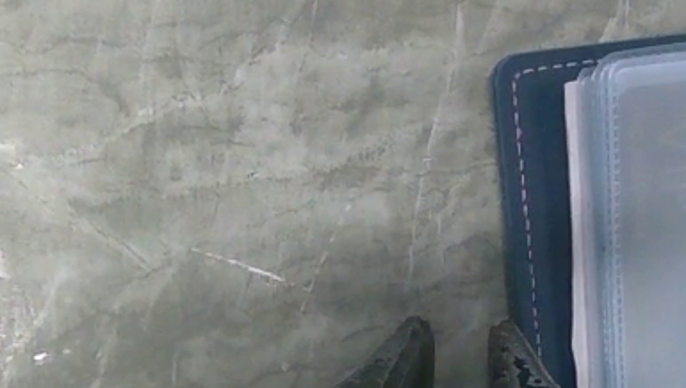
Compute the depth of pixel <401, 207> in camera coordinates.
145mm
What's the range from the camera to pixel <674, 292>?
148mm
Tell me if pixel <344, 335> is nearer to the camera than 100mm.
No
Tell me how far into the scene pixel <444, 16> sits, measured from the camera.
139mm
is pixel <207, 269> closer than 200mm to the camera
Yes
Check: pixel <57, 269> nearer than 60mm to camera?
No
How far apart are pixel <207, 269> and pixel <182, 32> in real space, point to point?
41mm
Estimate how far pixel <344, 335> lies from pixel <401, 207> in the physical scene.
27mm
